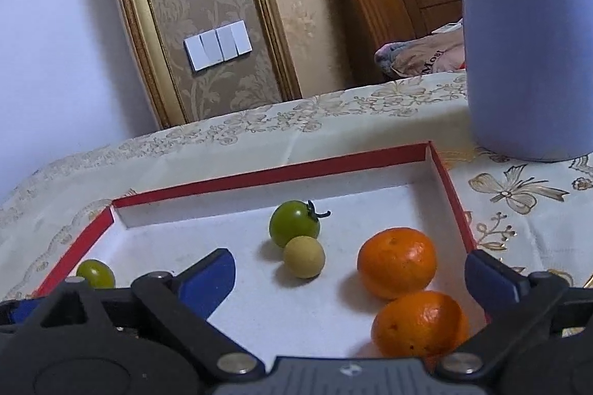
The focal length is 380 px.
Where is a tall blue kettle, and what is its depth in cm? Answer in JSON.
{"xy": [544, 62], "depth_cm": 27.8}
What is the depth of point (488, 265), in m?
0.110
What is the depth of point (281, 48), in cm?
106.9
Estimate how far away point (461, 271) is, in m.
0.217
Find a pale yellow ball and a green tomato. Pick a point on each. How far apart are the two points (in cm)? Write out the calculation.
Pale yellow ball: pixel (304, 257), depth ~ 23.4 cm
Green tomato: pixel (293, 218), depth ~ 25.8 cm
Gap in the image plane ~ 2.4 cm
Depth gap = 25.8 - 23.4 = 2.4 cm
Total distance = sqrt(gap in the image plane**2 + depth gap**2) = sqrt(2.4**2 + 2.4**2) = 3.4 cm
